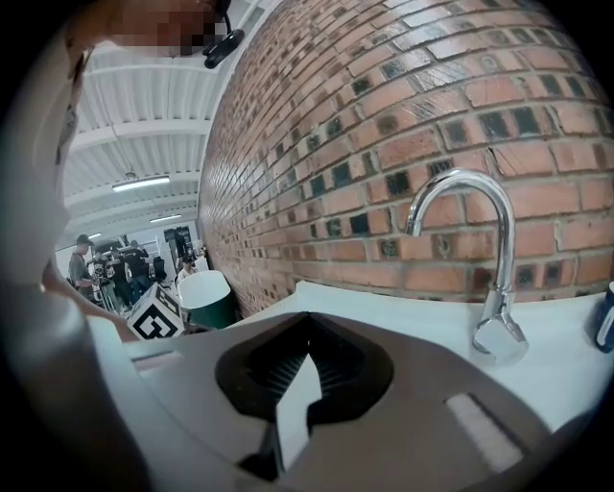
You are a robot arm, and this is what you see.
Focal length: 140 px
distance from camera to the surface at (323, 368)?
85 millimeters
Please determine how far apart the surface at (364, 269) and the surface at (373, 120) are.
327 millimeters
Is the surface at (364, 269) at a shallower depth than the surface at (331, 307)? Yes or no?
Yes
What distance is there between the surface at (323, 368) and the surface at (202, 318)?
1648 millimeters
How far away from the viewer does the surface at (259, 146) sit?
545 millimeters
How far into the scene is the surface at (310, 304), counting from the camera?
453 millimeters
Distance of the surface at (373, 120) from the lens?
228 millimeters
